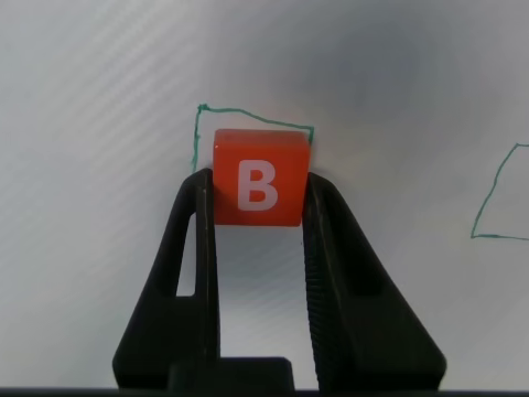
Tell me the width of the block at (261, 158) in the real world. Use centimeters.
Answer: About 3.0 cm
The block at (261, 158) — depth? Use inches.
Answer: About 4.4 in
